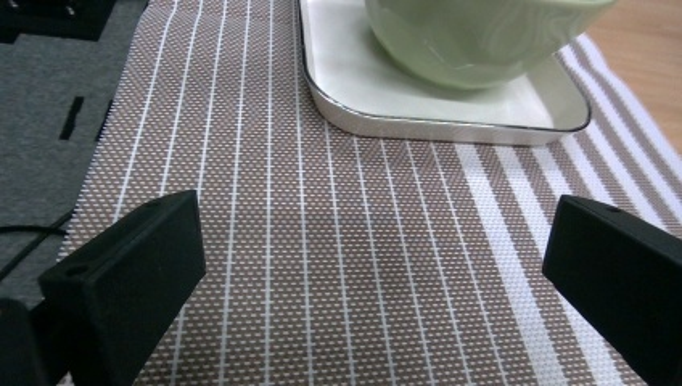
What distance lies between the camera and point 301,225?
0.432 feet

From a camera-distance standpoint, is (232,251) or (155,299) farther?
(232,251)

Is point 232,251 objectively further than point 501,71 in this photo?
No

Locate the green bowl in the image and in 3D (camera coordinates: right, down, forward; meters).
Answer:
[475,41], at (0.056, -0.064, 0.145)

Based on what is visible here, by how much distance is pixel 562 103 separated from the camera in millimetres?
194

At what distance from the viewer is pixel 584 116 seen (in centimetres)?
17.7

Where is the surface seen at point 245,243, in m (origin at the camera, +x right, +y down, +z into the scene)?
(-0.034, 0.018, 0.124)

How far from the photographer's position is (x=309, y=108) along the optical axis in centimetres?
16.7

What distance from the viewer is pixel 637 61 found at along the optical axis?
270mm

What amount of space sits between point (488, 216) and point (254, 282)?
0.101 meters

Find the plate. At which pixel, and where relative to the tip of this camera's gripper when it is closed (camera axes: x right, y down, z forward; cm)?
(346, 89), offset (-0.7, -6.0, 6.3)

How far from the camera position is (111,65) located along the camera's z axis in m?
0.989

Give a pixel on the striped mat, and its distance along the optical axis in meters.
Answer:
[336,266], 0.126 meters

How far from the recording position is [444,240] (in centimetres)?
14.1

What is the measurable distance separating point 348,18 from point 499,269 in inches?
6.52

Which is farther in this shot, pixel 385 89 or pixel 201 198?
pixel 385 89

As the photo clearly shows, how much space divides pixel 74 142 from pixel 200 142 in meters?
0.905

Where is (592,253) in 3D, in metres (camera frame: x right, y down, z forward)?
(0.056, 0.013, 0.077)

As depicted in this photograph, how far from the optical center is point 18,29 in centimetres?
98.0

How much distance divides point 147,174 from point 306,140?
0.065m
